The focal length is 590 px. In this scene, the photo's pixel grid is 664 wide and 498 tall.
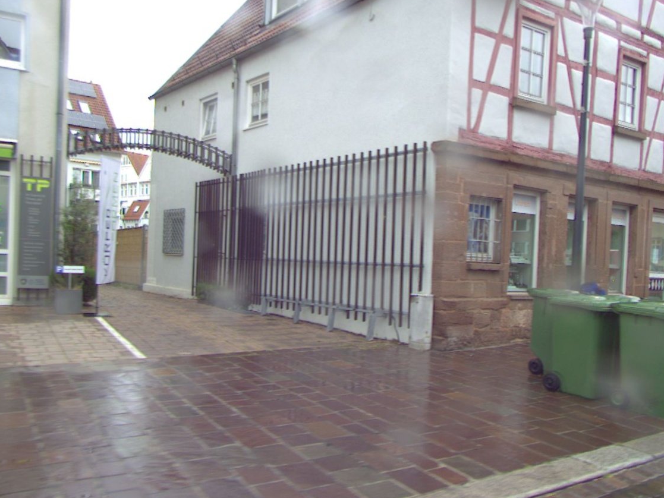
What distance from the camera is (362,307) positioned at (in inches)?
383

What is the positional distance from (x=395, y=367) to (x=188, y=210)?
322 inches

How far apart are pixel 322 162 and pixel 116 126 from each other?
4.82 metres

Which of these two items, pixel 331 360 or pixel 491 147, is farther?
pixel 331 360

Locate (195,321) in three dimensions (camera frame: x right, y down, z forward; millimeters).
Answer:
(-2421, 1237, 10164)

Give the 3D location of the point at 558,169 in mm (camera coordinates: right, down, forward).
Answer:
(4012, -1356, 10822)

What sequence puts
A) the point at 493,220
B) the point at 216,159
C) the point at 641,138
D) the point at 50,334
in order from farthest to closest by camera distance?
the point at 216,159
the point at 641,138
the point at 493,220
the point at 50,334

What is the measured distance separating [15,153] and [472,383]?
9583 mm

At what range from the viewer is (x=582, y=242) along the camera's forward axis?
1157 cm

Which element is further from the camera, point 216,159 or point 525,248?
point 216,159

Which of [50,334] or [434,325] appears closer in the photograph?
[50,334]

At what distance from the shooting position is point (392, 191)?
31.5ft

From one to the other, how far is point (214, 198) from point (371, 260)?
18.3 ft

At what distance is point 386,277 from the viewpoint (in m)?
9.71

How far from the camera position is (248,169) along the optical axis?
1303 cm

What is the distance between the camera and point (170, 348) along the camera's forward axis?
7.89 metres

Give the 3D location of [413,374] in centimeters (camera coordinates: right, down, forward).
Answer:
(126, 188, 916)

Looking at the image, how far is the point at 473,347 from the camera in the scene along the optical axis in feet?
30.5

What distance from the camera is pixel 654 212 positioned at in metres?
13.1

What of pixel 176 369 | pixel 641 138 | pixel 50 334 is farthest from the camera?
pixel 176 369

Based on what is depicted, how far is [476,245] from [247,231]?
17.1 feet

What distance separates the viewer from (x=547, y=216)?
10.7 m

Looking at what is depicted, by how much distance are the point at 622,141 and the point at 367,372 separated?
6.86m
